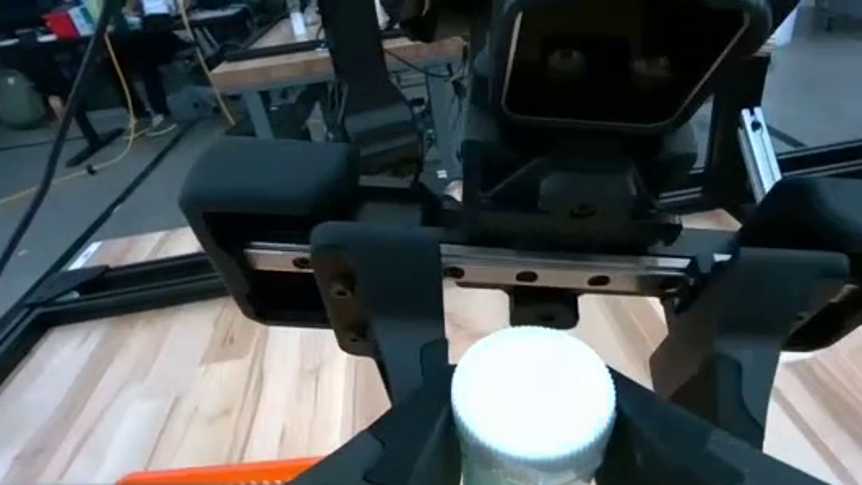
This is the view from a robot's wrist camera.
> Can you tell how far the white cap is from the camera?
I'd say 8.6 cm.
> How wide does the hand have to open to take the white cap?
It measures about 2.7 cm.
